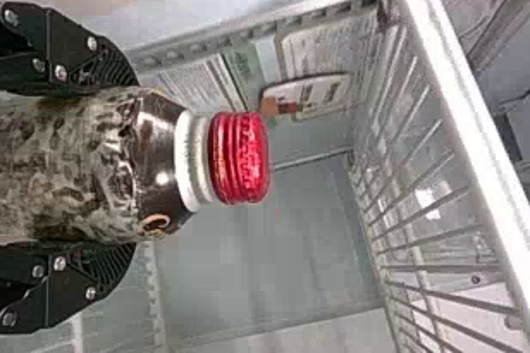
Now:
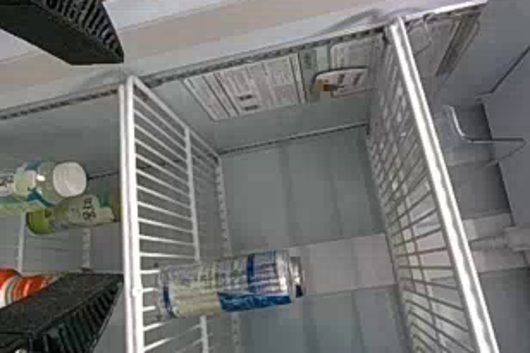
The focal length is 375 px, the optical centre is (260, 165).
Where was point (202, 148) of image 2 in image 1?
hidden
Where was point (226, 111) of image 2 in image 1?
hidden
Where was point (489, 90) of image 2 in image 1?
[519, 95]
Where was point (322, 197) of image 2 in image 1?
[292, 255]
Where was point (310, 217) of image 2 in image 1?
[277, 287]
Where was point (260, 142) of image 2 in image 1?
hidden
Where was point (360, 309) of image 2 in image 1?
out of view
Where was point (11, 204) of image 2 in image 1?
out of view
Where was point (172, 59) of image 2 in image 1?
out of view
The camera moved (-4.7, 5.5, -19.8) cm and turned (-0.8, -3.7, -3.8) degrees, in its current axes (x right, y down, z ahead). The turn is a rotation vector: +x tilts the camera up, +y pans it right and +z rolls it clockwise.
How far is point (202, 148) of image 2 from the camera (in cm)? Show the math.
In image 1: hidden, so can't triangulate
Estimated depth ≈ 63.5 cm
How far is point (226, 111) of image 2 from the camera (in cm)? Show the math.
In image 1: hidden, so can't triangulate
Estimated depth ≈ 54.5 cm
